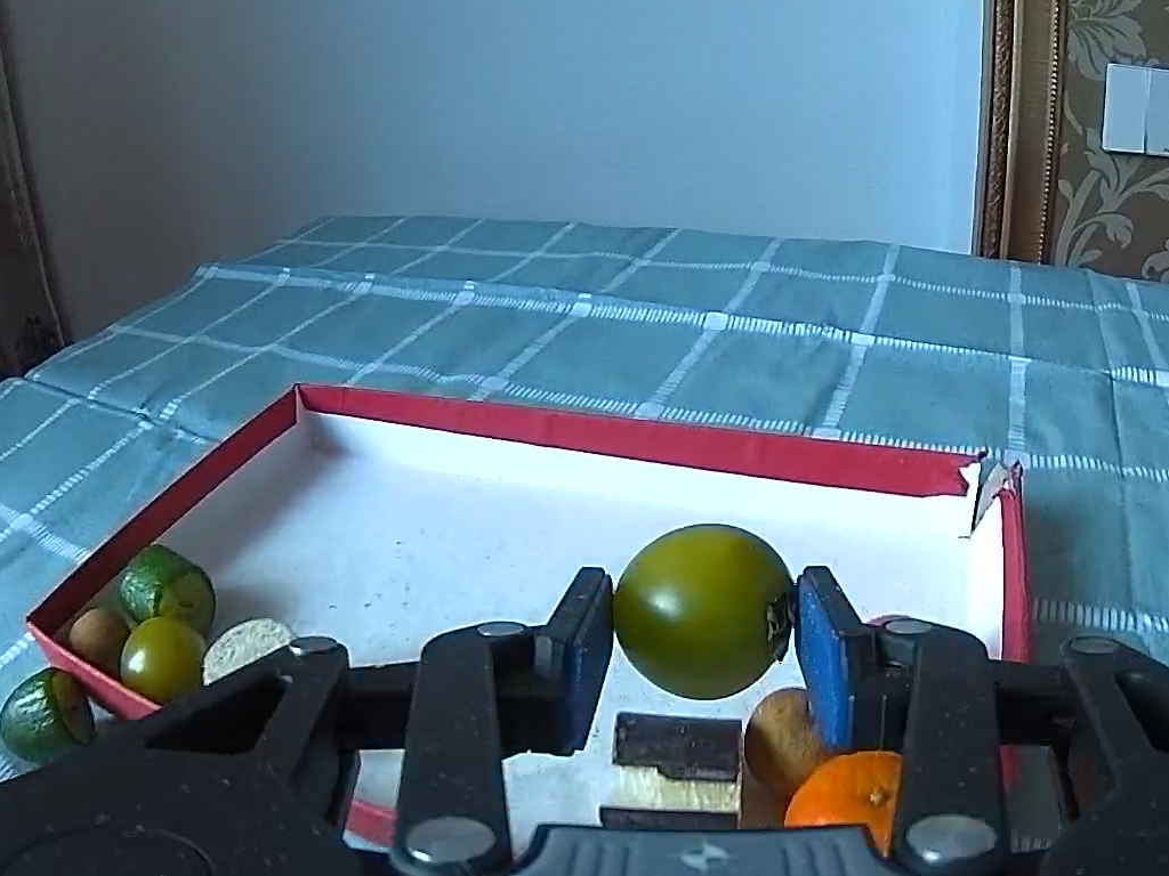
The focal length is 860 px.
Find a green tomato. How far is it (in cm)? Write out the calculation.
Location: (708, 594)
Edges: (703, 525), (703, 698)
Size in the image = 698 − 525 = 173 px
Physical size ≈ 2.8 cm
Depth = focal length × physical size ÷ size in the image = 860 × 2.8 ÷ 173 = 13.9 cm
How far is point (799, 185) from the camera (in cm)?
86.9
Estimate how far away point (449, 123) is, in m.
0.87
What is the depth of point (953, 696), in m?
0.08
